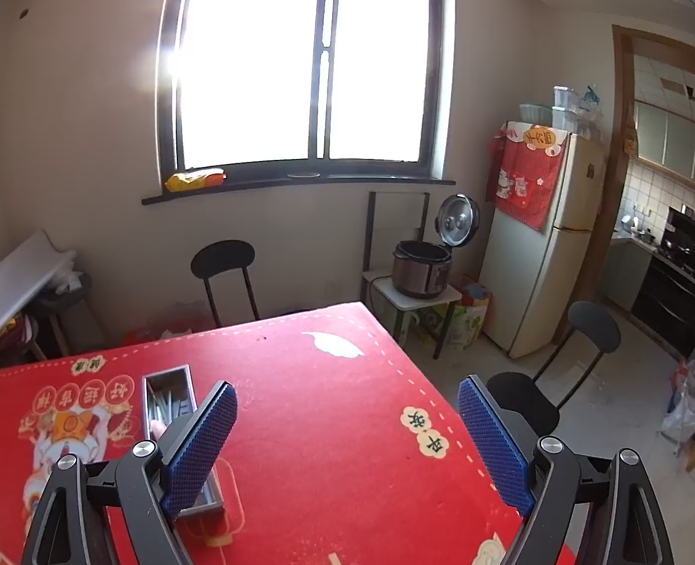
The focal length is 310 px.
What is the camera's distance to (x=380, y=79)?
1352 millimetres

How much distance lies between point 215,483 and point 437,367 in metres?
1.524

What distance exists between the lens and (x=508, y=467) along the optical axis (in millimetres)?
68

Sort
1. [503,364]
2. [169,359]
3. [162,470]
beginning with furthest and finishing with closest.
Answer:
[503,364], [169,359], [162,470]

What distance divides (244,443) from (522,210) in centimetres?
166.3

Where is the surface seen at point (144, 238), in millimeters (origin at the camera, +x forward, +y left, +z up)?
(1093, 860, 200)

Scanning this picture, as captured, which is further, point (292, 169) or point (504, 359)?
point (504, 359)

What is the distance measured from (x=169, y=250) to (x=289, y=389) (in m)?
0.986

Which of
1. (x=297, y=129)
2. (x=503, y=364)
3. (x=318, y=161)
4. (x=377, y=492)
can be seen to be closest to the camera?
(x=377, y=492)

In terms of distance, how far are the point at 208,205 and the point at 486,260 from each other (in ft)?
5.227

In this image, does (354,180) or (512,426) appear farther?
(354,180)

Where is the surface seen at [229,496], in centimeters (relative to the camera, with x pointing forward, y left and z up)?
(32.5, 16.4, -29.2)

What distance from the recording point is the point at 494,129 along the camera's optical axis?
5.089 feet

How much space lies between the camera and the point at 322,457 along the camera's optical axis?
404mm

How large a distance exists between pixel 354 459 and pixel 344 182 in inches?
48.18

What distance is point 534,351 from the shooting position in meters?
1.770

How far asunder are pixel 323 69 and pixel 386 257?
1.055m

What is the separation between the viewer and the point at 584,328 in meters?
0.827

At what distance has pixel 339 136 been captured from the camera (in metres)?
1.424

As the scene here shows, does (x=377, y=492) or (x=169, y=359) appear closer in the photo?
(x=377, y=492)

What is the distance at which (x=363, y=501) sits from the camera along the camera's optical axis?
1.116 feet

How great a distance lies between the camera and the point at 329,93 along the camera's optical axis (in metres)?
1.263

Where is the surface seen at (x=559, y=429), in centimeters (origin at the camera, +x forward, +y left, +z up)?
(121.0, -113.7, -75.7)
